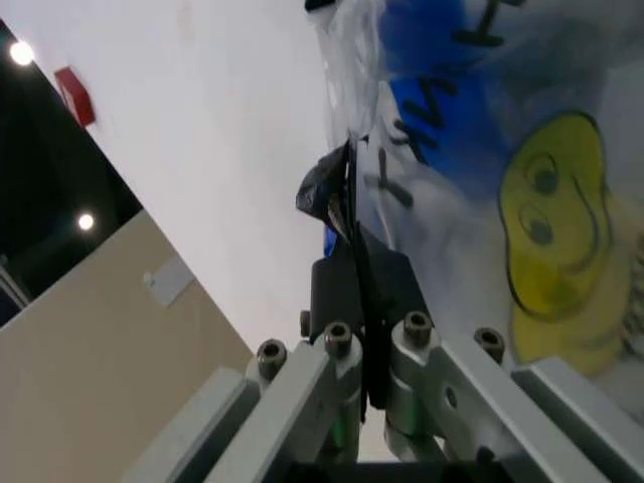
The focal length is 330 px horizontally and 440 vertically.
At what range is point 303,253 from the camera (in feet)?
1.752

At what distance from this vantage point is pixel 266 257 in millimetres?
625

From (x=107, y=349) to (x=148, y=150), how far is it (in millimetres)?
1582

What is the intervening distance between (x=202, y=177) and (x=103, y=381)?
172.1 cm

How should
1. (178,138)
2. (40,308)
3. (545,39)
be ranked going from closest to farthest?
1. (545,39)
2. (178,138)
3. (40,308)

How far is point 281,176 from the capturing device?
48.9cm

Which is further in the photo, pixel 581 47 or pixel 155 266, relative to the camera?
pixel 155 266

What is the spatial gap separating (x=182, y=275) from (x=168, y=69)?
71.65 inches

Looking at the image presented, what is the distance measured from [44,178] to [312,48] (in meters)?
4.265

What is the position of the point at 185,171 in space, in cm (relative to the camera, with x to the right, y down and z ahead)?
(-28.2, -11.6, 69.3)

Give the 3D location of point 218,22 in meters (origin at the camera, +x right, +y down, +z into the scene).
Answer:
(-0.134, -0.225, 0.439)

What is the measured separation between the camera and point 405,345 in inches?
3.50

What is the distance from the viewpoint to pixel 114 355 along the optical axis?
1931 mm

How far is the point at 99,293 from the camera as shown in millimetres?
2051

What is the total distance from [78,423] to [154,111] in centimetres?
173.8

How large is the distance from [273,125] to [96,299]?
209.8 centimetres

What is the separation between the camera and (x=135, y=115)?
728 millimetres

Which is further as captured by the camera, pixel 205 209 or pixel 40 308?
pixel 40 308

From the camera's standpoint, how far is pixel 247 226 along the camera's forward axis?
0.622 metres

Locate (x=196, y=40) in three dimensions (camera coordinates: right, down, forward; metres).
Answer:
(-0.181, -0.228, 0.484)

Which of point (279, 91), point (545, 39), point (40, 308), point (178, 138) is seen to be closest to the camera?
point (545, 39)

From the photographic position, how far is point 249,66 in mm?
437
